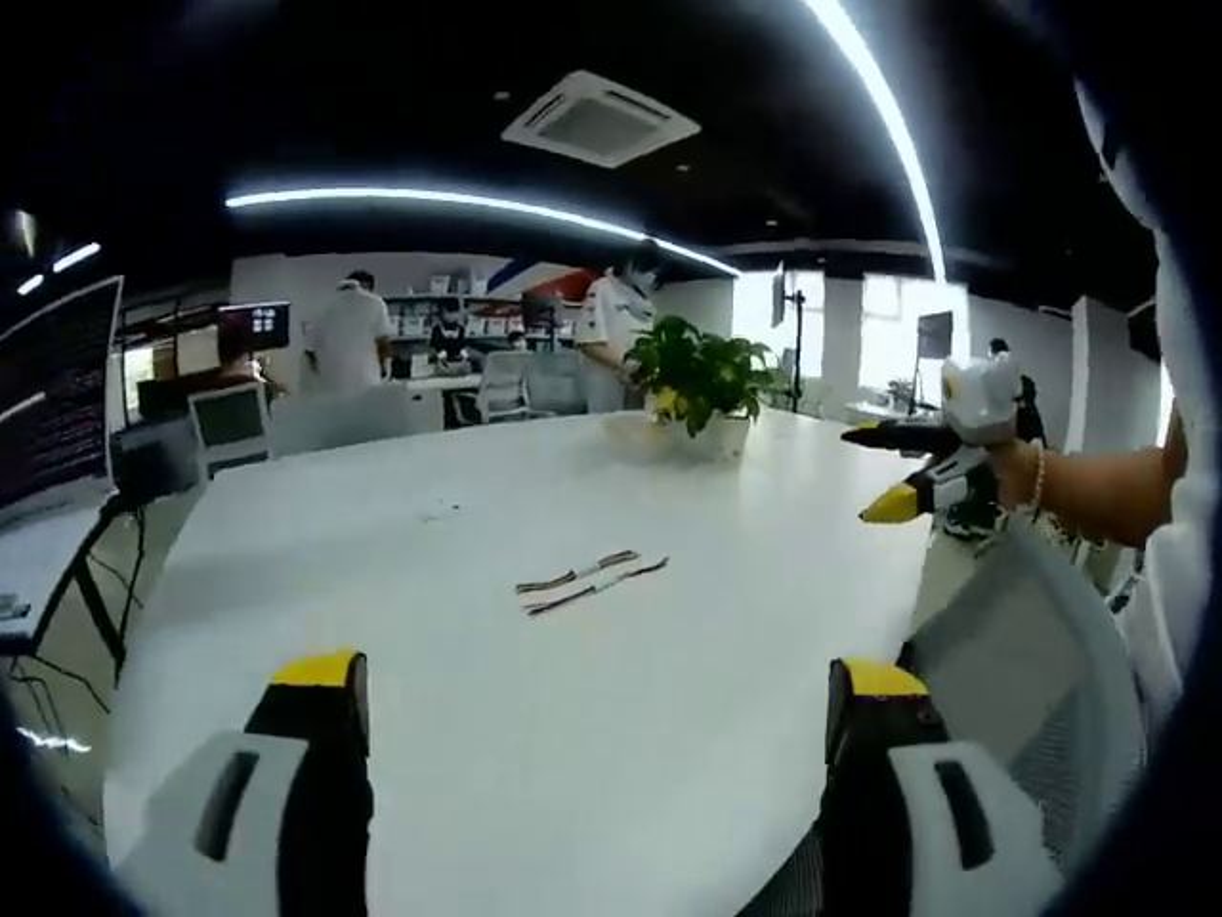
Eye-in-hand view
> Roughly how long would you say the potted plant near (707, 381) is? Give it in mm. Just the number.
329
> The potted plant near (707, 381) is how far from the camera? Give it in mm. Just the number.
830
